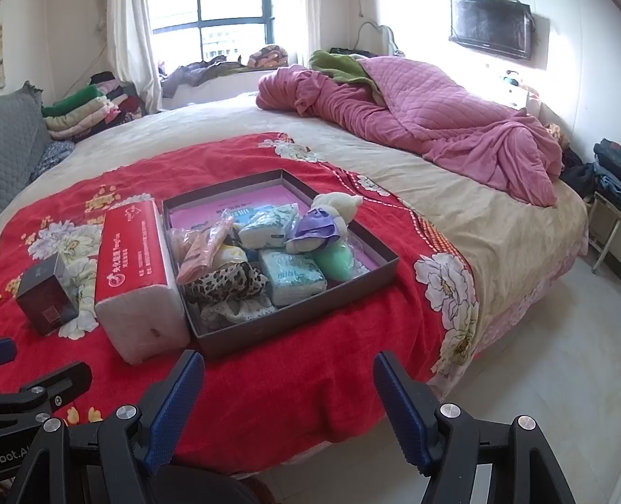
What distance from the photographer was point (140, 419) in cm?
6.2

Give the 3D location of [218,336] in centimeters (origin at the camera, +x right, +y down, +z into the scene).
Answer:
(-7.7, 7.0, 22.2)

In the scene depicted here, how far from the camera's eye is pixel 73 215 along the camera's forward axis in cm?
47.7

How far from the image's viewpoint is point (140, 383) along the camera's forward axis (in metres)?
0.204

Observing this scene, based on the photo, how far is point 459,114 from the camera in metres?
0.693

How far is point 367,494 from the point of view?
1.526ft

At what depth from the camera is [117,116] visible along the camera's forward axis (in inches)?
57.99

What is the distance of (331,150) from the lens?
710mm

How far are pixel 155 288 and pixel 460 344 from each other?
370 mm

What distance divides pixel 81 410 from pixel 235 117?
1.220 metres

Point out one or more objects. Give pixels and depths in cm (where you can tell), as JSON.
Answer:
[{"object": "crumpled pink quilt", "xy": [435, 117], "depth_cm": 70.9}, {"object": "dark shallow box", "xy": [296, 315], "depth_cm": 25.5}, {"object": "red flowered blanket", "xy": [279, 387], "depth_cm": 21.7}, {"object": "pale floor", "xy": [549, 378]}, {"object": "small dark carton", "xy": [47, 298], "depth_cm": 23.7}, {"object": "leopard-print cloth", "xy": [228, 282], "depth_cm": 22.0}]

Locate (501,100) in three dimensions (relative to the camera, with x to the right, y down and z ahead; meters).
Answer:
(1.317, -1.076, 1.413)

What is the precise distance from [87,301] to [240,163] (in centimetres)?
41.7

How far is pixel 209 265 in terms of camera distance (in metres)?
0.245

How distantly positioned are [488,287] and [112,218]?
1.671 feet

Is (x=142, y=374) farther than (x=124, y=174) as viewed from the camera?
No

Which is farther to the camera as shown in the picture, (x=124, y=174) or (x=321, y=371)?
(x=124, y=174)

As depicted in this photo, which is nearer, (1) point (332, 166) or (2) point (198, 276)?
(2) point (198, 276)
